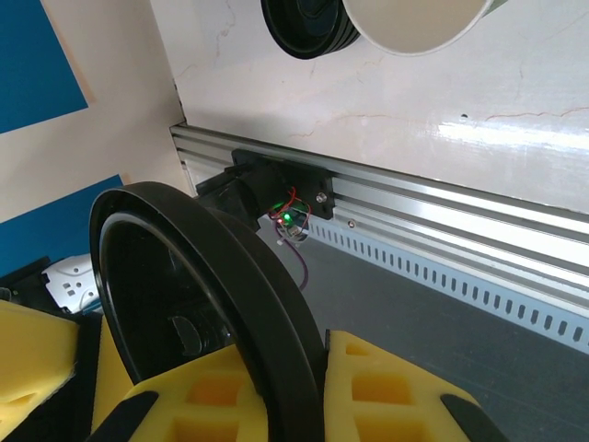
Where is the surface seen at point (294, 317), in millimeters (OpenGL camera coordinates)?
(0, -20, -75)

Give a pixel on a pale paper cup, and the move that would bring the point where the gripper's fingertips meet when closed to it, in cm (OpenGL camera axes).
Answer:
[414,23], offset (6.5, 14.1, -10.1)

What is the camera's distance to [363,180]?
1.354 feet

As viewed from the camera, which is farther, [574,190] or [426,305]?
[426,305]

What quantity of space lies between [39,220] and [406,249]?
0.582m

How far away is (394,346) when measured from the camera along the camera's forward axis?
520 mm

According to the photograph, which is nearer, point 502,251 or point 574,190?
point 574,190

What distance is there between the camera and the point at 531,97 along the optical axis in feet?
0.834

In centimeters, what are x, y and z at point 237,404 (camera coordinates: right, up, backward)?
(-0.9, -3.1, -6.1)

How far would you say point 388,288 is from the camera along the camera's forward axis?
470 millimetres

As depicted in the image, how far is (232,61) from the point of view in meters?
0.475

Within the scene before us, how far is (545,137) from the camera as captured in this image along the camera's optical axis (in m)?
0.260

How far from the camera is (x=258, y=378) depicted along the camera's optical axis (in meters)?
0.065

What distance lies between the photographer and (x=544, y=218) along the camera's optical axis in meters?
0.287

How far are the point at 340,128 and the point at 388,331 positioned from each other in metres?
0.296

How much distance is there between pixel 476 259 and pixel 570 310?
0.275 feet

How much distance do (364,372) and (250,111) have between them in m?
0.471

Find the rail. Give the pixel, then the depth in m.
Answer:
[442, 203], 0.350 m

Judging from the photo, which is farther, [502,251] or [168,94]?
[168,94]
